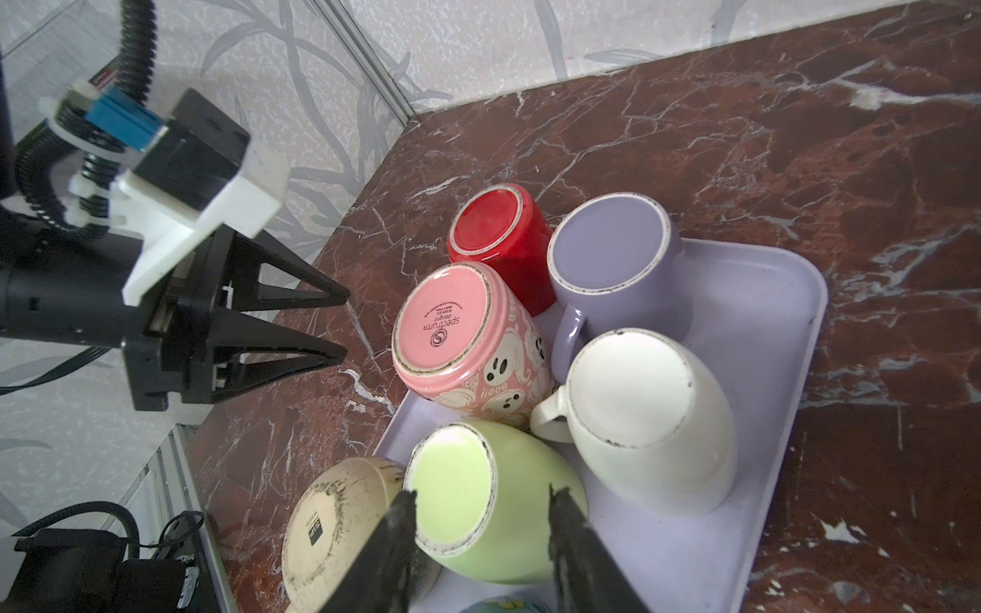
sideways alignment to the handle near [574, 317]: right by 6.3 cm
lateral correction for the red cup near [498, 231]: right
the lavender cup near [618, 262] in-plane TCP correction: right by 8.5 cm and up by 1.9 cm
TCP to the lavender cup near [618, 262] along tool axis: 13.1 cm
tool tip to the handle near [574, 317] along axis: 13.1 cm
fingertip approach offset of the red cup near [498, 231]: 20.8 cm
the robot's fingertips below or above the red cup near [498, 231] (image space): below
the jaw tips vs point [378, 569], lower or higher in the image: higher
